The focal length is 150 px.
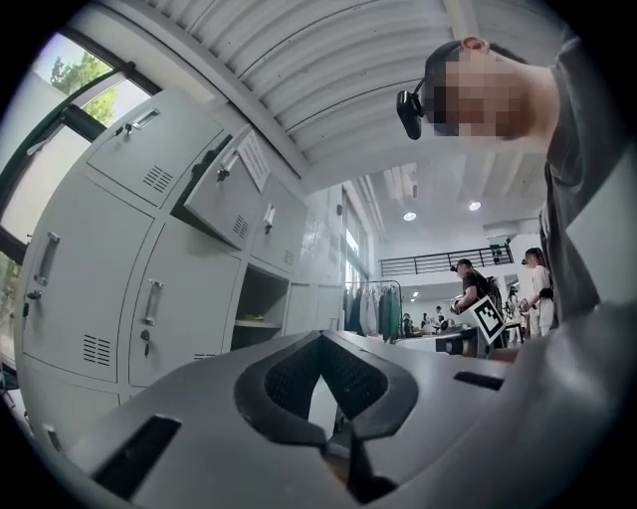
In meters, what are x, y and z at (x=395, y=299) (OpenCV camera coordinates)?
(1.058, 0.614, 1.861)

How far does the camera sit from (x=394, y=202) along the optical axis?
15.424 feet

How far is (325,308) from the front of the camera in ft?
2.081

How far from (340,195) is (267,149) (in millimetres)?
1967

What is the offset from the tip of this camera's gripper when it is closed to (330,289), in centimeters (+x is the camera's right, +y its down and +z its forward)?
(5.1, 10.5, 55.1)

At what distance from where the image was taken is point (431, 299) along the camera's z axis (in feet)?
16.574

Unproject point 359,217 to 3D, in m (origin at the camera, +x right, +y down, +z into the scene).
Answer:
(1.522, -1.365, 5.235)

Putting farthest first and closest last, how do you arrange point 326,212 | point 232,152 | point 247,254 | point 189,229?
point 326,212
point 247,254
point 232,152
point 189,229

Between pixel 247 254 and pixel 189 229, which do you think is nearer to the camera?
pixel 189 229

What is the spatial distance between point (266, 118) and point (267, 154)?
0.371m

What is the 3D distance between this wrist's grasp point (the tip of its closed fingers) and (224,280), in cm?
44.0

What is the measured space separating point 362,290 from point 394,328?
720 millimetres

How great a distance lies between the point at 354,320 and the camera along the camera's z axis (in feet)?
6.525

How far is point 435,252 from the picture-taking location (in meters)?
5.133

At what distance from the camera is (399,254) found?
5824mm

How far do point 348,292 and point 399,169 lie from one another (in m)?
3.902

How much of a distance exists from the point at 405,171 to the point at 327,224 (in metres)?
3.430

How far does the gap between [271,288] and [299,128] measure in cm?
162.9

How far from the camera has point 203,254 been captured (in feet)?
1.247

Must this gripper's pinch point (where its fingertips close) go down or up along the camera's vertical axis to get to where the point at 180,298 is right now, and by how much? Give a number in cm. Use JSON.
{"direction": "down", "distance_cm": 6.3}

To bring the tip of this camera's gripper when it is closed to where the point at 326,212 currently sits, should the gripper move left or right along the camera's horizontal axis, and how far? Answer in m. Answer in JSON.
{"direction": "right", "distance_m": 0.134}

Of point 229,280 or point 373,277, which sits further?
point 373,277

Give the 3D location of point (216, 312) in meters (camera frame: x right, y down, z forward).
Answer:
(-0.305, 0.175, 0.386)

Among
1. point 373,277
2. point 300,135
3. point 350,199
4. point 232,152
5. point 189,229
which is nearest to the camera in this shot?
point 189,229

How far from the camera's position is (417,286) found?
526.7cm

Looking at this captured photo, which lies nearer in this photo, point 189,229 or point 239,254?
point 189,229

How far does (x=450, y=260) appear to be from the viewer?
15.981ft
